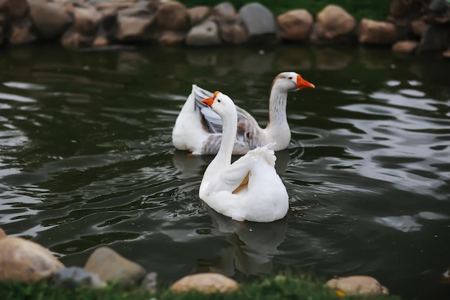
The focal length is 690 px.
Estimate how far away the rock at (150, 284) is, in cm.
421.1
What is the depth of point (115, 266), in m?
4.297
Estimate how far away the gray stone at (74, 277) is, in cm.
410.5
